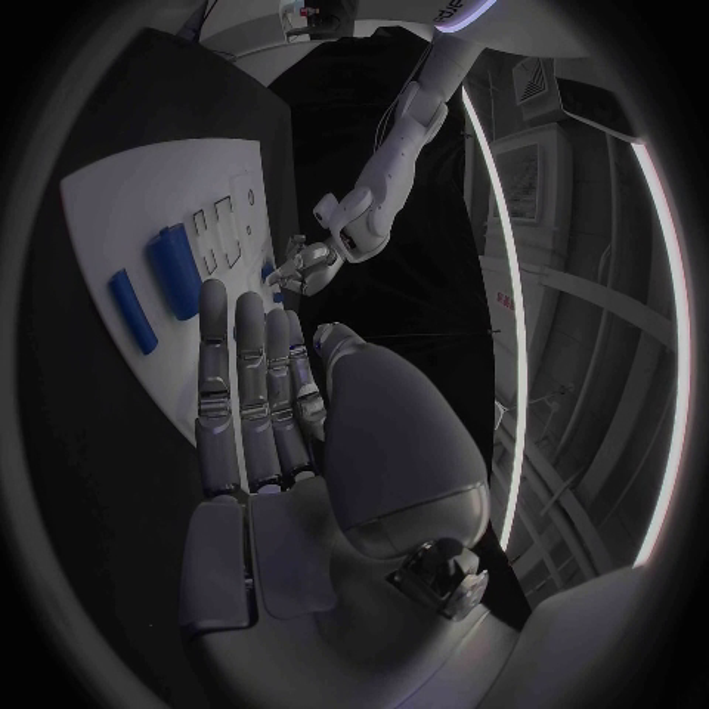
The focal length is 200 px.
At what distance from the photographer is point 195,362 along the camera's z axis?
15.1 centimetres

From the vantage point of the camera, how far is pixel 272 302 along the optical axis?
36.7 cm

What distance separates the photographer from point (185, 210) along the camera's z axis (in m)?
0.128

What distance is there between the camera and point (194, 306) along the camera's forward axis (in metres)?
0.120
